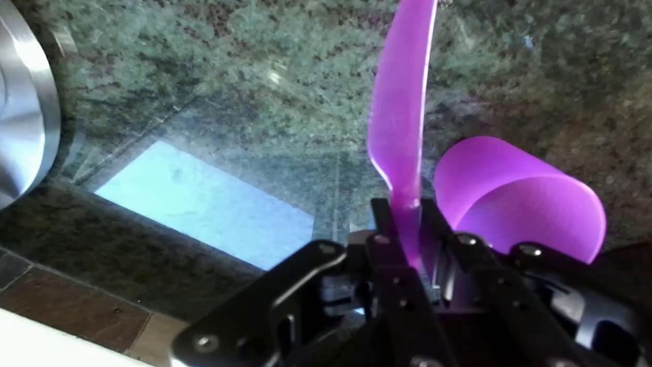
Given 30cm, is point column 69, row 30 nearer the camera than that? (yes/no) Yes
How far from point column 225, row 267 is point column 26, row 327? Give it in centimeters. About 13.2cm
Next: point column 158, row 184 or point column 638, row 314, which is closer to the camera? Point column 638, row 314
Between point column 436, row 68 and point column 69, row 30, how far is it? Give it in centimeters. About 22.6cm
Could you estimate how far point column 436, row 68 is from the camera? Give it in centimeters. About 23.7cm
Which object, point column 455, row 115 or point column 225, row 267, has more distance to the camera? Point column 225, row 267
